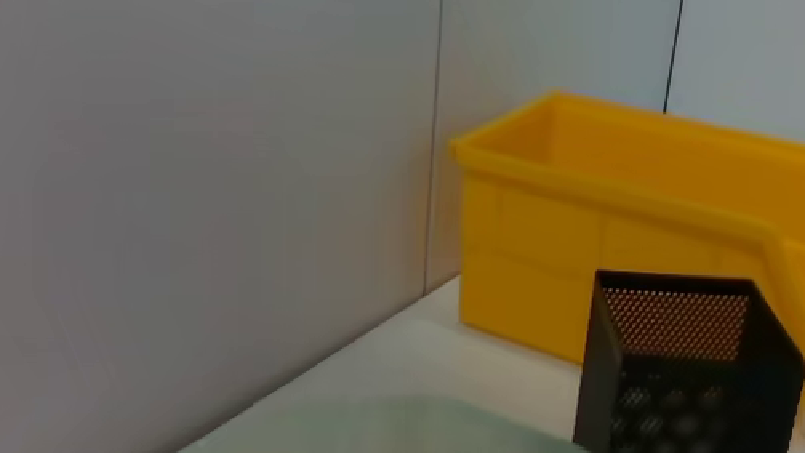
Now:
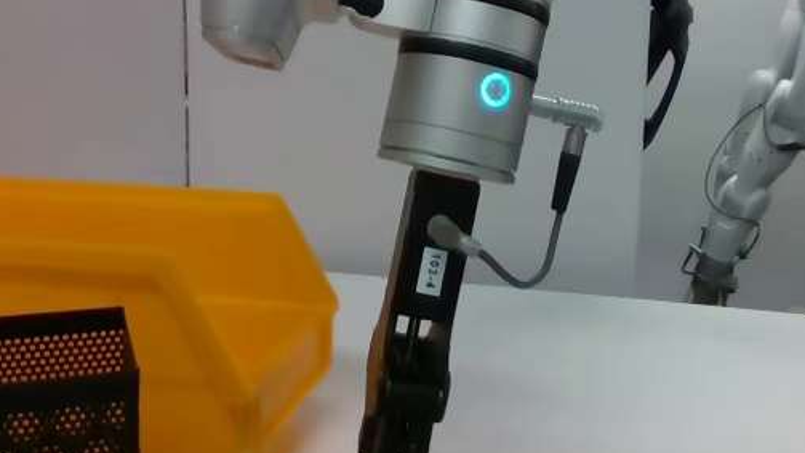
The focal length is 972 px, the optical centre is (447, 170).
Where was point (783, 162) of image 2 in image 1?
out of view
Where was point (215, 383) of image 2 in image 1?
[793, 339]
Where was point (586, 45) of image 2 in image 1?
out of view
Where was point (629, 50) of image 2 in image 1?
out of view
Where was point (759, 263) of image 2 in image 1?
out of view
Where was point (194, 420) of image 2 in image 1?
hidden
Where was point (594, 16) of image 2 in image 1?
out of view
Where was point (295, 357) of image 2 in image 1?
out of view
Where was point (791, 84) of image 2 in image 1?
out of view
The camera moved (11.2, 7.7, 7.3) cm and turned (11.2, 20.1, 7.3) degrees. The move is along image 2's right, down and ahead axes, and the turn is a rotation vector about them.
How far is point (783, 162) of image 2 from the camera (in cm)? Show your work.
Same point in image 1: out of view, so can't triangulate
Depth by eye ≈ 181.2 cm
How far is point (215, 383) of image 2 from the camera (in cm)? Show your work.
Same point in image 1: (793, 339)
Lens distortion: small
Without the rotation = (793, 339) rotated by (-11.2, -20.1, -7.3) degrees = (476, 504)
Parallax in x = 476 − 215 = 261 px
Pixels from centre = 476 − 447 = 29 px
Depth = (focal length × move right − pixels from centre × move ahead) / parallax = (972 × 11.2 − 29 × 7.3) / 261 = (10886.4 − 211.7) / 261 = 10674.7 / 261 = 40.9 cm
